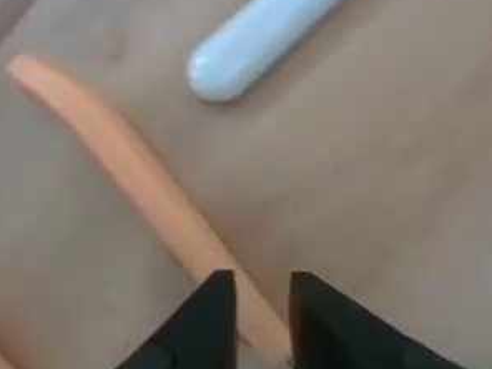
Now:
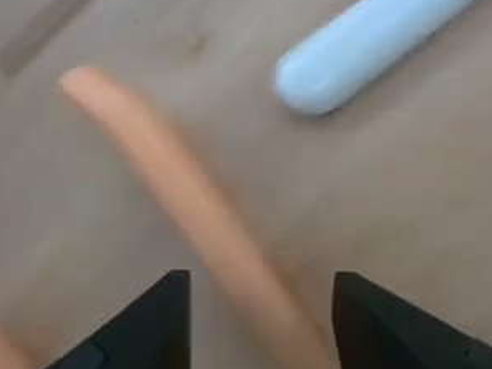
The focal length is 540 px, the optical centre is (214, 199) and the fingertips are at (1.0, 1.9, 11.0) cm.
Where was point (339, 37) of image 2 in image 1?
[238, 32]
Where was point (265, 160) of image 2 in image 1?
[185, 143]
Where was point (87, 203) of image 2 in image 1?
[38, 193]
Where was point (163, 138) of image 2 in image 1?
[110, 122]
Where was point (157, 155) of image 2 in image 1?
[106, 138]
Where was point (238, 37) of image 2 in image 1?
[155, 38]
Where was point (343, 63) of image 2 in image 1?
[242, 55]
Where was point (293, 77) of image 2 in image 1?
[203, 70]
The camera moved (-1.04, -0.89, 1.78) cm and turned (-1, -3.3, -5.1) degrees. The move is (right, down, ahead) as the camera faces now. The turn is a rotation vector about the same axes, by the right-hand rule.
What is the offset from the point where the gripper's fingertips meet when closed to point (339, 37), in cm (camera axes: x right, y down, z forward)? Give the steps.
Match in image 1: (238, 32)
Lens distortion: small
Without the rotation = (238, 32) rotated by (1, 3.3, 5.1) degrees = (285, 25)
Shift in x = 285 - 339 = -54 px
Pixels from centre = 285 - 214 = 71 px
Depth = (focal length * move right - pixels from centre * move ahead) / shift = (540 * (-1.04) - 71 * 1.78) / (-54) = (-561.6 - 126.38) / (-54) = -687.98 / (-54) = 12.7 cm
Right of the camera = (x - centre x) * depth / focal length = (339 - 214) * 12.7 / 540 = 2.9 cm
Down from the camera = (y - centre y) * depth / focal length = (37 - 199) * 12.7 / 540 = -3.8 cm
Offset = (right, down, depth) - fingertips = (2.9, -3.8, 12.7) - (1.0, 1.9, 11.0) = (1.9, -5.7, 1.7) cm
Between the fingers? no
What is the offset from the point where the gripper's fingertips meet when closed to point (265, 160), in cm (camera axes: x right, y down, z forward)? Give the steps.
Match in image 1: (185, 143)
Lens distortion: small
Without the rotation = (185, 143) rotated by (1, 3.3, 5.1) degrees = (222, 133)
Shift in x = 222 - 265 = -43 px
Pixels from centre = 222 - 214 = 8 px
Depth = (focal length * move right - pixels from centre * move ahead) / shift = (540 * (-1.04) - 8 * 1.78) / (-43) = (-561.6 - 14.24) / (-43) = -575.84 / (-43) = 13.4 cm
Right of the camera = (x - centre x) * depth / focal length = (265 - 214) * 13.4 / 540 = 1.3 cm
Down from the camera = (y - centre y) * depth / focal length = (160 - 199) * 13.4 / 540 = -1.0 cm
Offset = (right, down, depth) - fingertips = (1.3, -1.0, 13.4) - (1.0, 1.9, 11.0) = (0.3, -2.9, 2.4) cm
Between the fingers? no
